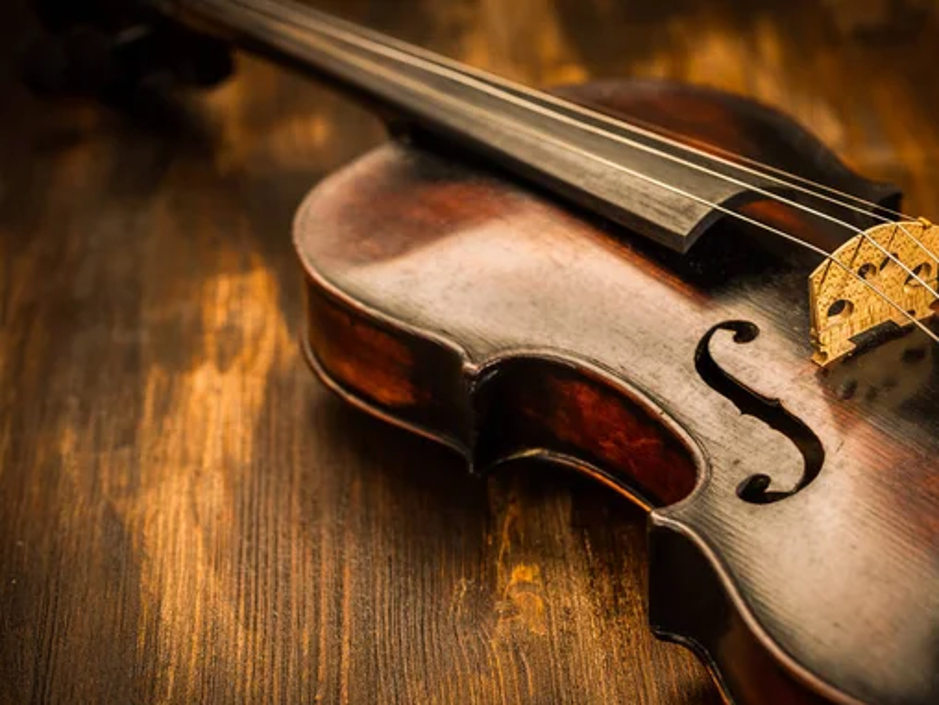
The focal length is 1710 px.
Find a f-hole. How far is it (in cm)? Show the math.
Pixel: (762, 413)
Opposite edges: (712, 328), (797, 491)
Size in the image = √((797 − 712)² + (491 − 328)²) = 184 px
Real size ≈ 4.6 cm
Distance from the camera = focal length × real size ÷ size in the image = 1710 × 4.6 ÷ 184 = 42.7 cm
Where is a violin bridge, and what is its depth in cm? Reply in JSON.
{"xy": [882, 274], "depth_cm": 43.3}
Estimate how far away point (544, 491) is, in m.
0.509
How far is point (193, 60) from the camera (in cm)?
62.7
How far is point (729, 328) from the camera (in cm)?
44.9
